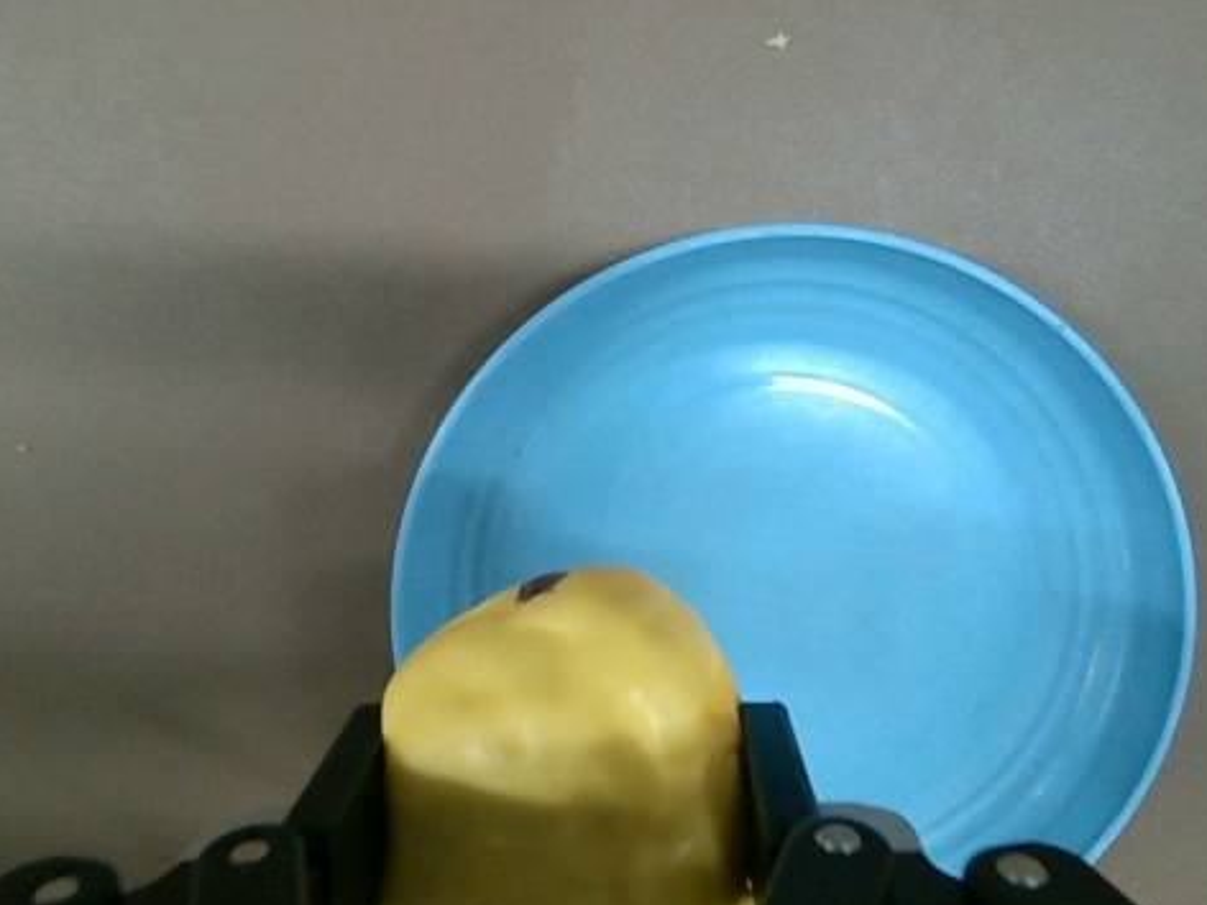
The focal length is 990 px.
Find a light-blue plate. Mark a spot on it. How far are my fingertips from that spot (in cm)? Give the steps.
Where the fingertips would meet: at (569, 750), depth: about 16.4 cm
Light-blue plate: at (903, 489), depth: about 25.5 cm
Ahead = object depth - fingertip depth = 25.5 - 16.4 = 9.1 cm
Right of the fingertips: about 8.0 cm
Down from the fingertips: about -3.4 cm
Straight-line distance = sqrt(ahead^2 + right^2 + down^2) = sqrt(9.1^2 + 8.0^2 + (-3.4)^2) = 12.6 cm
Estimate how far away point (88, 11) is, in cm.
25.5
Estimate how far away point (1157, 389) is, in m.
0.254
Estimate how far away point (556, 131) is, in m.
0.253
